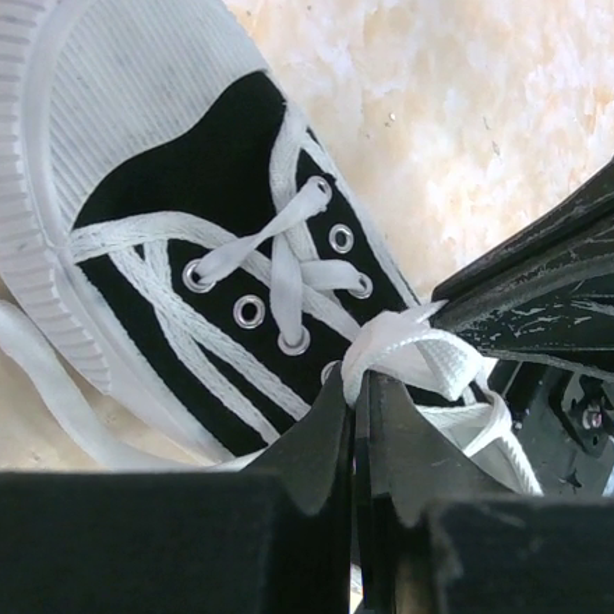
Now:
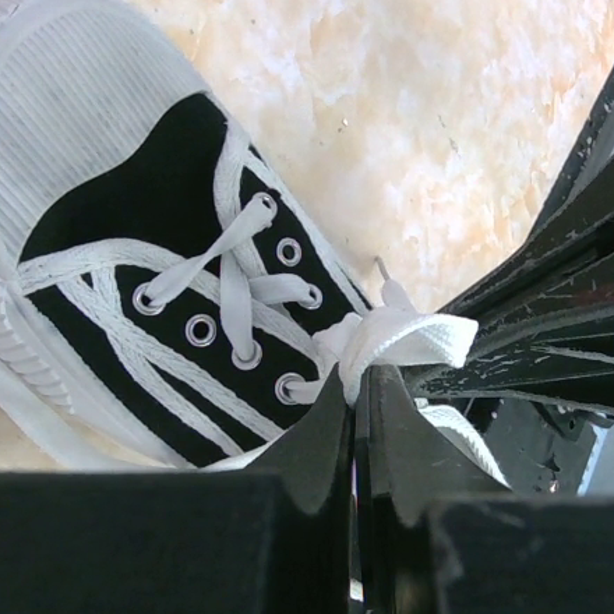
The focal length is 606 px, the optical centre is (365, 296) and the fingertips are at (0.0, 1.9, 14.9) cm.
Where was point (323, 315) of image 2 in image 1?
[372, 305]
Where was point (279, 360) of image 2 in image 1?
[327, 348]
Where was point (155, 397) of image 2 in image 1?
[198, 377]
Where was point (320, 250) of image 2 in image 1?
[371, 239]
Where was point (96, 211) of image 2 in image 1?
[153, 182]
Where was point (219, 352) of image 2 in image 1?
[266, 335]
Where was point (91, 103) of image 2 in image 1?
[155, 72]
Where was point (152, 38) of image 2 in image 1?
[218, 12]
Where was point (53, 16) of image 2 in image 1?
out of view
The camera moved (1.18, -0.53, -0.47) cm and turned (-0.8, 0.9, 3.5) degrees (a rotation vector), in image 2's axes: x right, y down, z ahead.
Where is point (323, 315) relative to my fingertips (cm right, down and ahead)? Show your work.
Same point in image 1: (372, 305)
Lens distortion: small
Corrected for the turn = (372, 305) rotated by (0.8, -0.9, -3.5) degrees = (363, 296)
Shift in x = 363 - 323 = 40 px
Pixels from centre = 363 - 365 = -2 px
Depth = (focal length * move right - pixels from centre * move ahead) / shift = (606 * 1.18 - (-2) * (-0.47)) / 40 = (715.08 - 0.94) / 40 = 714.14 / 40 = 17.9 cm
Right of the camera = (x - centre x) * depth / focal length = (323 - 365) * 17.9 / 606 = -1.2 cm
Down from the camera = (y - centre y) * depth / focal length = (315 - 296) * 17.9 / 606 = 0.6 cm
From the fingertips = (right, down, depth) - fingertips = (-1.2, 0.6, 17.9) - (0.0, 1.9, 14.9) = (-1.2, -1.3, 3.0) cm
Would closing now pinch that exact spot? no
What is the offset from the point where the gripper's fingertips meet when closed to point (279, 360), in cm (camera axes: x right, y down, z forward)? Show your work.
Same point in image 1: (327, 348)
Lens distortion: small
Corrected for the turn = (327, 348) rotated by (0.8, -0.9, -3.5) degrees = (320, 342)
Shift in x = 320 - 279 = 41 px
Pixels from centre = 320 - 365 = -45 px
Depth = (focal length * move right - pixels from centre * move ahead) / shift = (606 * 1.18 - (-45) * (-0.47)) / 41 = (715.08 - 21.15) / 41 = 693.93 / 41 = 16.9 cm
Right of the camera = (x - centre x) * depth / focal length = (279 - 365) * 16.9 / 606 = -2.4 cm
Down from the camera = (y - centre y) * depth / focal length = (360 - 296) * 16.9 / 606 = 1.8 cm
From the fingertips = (right, down, depth) - fingertips = (-2.4, 1.8, 16.9) - (0.0, 1.9, 14.9) = (-2.4, -0.1, 2.0) cm
Would closing now pinch that exact spot? maybe
